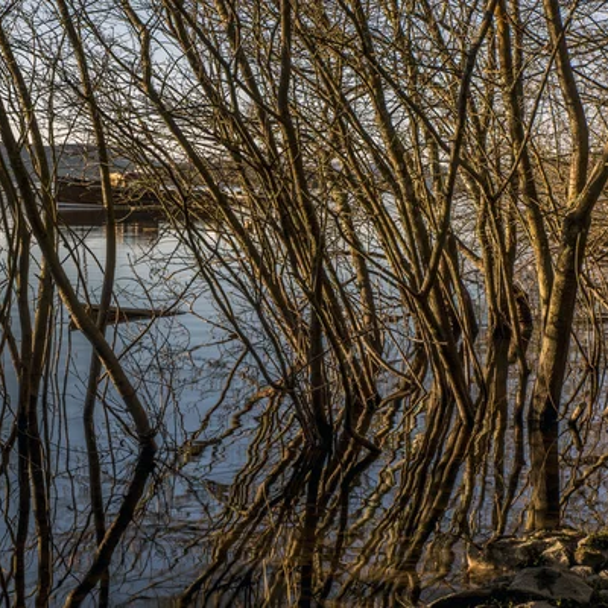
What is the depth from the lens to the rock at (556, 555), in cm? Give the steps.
Opposite edges: (541, 554), (571, 554)
Actual size parallel to the image plane ≈ 14.1 cm
Size in pixels = 571 − 541 = 30 px
Focal length ≈ 1030 px
Distance from the camera = focal length × actual size ÷ size in pixels = 1030 × 14.1 ÷ 30 = 484.1 cm
